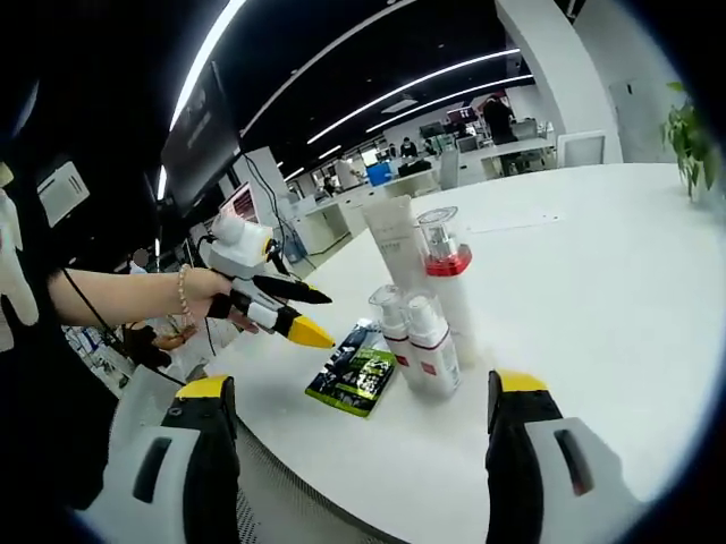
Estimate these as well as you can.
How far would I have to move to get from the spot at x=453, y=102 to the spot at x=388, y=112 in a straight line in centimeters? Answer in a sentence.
They're about 165 cm apart.
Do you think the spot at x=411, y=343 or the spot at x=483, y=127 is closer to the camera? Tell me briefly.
The spot at x=411, y=343, by the look of it.
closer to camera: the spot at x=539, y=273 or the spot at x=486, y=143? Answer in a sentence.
That's the spot at x=539, y=273.
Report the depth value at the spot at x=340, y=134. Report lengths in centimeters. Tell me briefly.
Maybe 503 cm.
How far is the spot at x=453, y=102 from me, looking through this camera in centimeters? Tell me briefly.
Approximately 442 cm.
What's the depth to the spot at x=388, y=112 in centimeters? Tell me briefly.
Approximately 487 cm.
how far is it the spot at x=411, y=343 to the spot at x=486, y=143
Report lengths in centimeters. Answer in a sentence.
It's about 484 cm.
